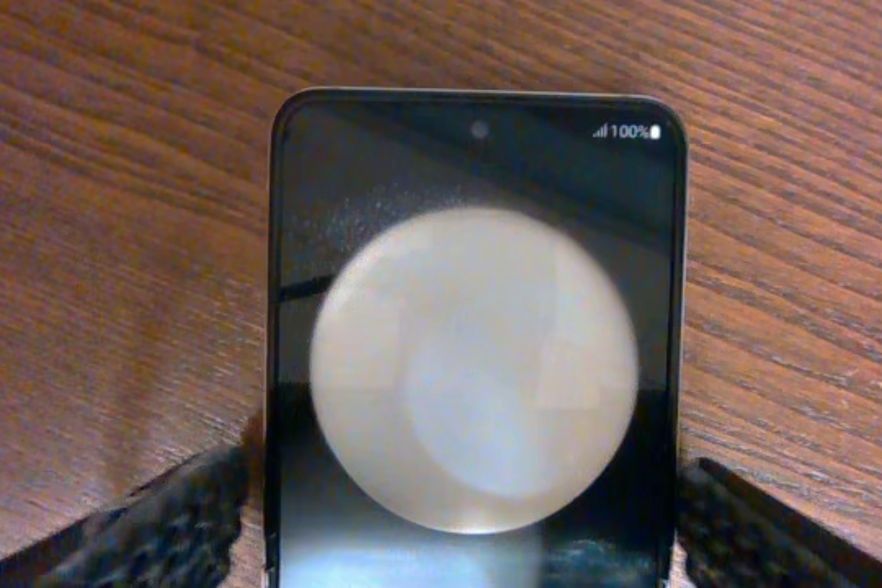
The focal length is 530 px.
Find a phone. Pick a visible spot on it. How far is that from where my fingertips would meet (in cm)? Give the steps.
Where the fingertips would meet: pixel (464, 482), depth ≈ 9.5 cm
Phone: pixel (518, 182), depth ≈ 8.6 cm
Forward = object depth - fingertip depth = 8.6 - 9.5 = -0.9 cm
Right of the fingertips ≈ 0.9 cm
Down from the fingertips ≈ -5.2 cm
Straight-line distance = sqrt(forward^2 + right^2 + down^2) = sqrt((-0.9)^2 + 0.9^2 + (-5.2)^2) = 5.4 cm
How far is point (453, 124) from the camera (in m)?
0.086
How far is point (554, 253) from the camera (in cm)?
8.6
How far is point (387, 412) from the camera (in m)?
0.086
